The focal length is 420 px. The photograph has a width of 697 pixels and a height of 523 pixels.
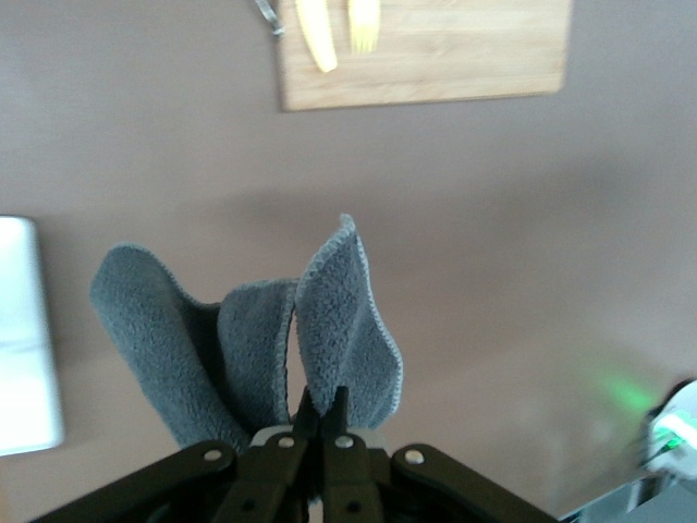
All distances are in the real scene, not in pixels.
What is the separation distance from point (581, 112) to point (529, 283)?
233 millimetres

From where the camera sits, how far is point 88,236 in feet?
1.25

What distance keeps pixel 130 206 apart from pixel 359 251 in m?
0.31

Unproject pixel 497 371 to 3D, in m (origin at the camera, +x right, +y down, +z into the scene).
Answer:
(0.219, 0.158, 0.634)

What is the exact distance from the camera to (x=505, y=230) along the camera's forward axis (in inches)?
21.72

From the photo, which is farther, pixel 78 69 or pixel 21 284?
pixel 21 284

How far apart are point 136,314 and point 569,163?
0.56 metres

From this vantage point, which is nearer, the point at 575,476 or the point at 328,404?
the point at 328,404

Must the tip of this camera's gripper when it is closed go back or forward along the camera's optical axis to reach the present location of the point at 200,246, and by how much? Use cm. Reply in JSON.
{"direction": "forward", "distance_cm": 25.7}

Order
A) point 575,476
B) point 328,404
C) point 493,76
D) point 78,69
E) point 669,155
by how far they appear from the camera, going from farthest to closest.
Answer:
point 575,476 > point 669,155 > point 493,76 > point 78,69 > point 328,404

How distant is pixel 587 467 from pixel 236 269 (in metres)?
0.79

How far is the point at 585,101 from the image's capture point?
0.53 m

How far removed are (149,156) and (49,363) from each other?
8.81 inches

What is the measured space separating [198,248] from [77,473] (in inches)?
11.07

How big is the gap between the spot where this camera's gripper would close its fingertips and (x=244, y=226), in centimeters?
30.2

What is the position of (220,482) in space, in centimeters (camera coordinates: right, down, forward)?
(-3.4, 5.5, 10.7)

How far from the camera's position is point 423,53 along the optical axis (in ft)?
1.41

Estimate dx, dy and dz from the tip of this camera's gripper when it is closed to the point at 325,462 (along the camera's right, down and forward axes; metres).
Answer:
(0.003, -0.011, -0.054)

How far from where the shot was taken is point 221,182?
408mm

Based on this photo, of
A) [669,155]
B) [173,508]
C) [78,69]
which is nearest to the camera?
[173,508]

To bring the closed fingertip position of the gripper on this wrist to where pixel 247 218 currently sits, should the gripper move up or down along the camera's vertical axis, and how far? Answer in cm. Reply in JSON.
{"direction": "up", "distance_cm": 11.1}

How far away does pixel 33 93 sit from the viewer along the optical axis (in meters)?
0.34

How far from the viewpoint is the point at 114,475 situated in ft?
1.53

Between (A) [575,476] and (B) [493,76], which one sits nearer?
(B) [493,76]

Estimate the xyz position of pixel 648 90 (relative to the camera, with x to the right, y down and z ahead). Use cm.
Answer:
(39.9, -23.6, 56.3)

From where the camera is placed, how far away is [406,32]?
0.41m

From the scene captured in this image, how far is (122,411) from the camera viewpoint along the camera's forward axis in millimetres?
447
